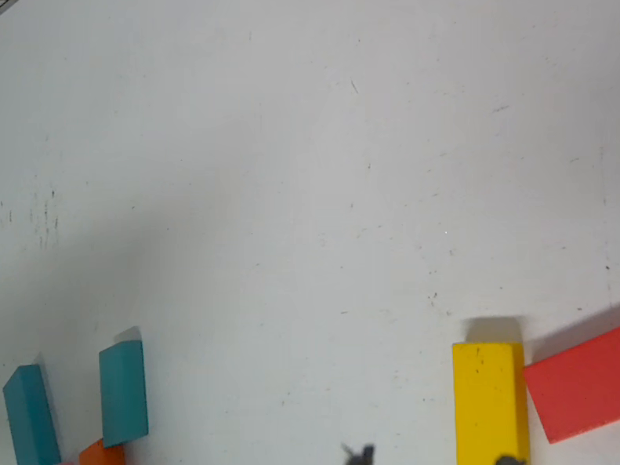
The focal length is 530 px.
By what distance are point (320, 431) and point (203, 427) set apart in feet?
0.295

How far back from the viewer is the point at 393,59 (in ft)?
0.963

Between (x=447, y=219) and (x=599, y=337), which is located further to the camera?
(x=447, y=219)

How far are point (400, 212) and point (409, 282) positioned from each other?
0.035m

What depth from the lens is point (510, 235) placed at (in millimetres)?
238

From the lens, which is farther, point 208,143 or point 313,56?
point 208,143

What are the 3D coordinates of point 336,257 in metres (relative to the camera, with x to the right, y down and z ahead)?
(0.018, 0.012, 0.302)

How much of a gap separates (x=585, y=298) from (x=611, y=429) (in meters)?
0.050

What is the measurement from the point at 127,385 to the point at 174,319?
49 millimetres

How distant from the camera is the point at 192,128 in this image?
0.399 metres

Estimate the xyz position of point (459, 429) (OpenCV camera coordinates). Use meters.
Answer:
(0.068, 0.081, 0.233)

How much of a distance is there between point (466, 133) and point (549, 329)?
0.324 ft

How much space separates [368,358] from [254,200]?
0.124m

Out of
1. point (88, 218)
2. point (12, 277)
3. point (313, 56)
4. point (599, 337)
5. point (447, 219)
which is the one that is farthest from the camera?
point (12, 277)

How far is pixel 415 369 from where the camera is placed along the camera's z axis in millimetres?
264

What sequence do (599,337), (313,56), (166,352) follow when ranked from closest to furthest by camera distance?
(599,337), (313,56), (166,352)

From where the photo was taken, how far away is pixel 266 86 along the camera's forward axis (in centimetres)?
35.7

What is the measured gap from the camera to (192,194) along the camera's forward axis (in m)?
0.389

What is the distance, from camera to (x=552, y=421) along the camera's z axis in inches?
8.09

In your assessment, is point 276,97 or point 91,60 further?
point 91,60

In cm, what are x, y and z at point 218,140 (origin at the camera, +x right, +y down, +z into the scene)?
(-5.9, -6.0, 37.9)

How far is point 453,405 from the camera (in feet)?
0.818

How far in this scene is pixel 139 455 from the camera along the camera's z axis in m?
0.387
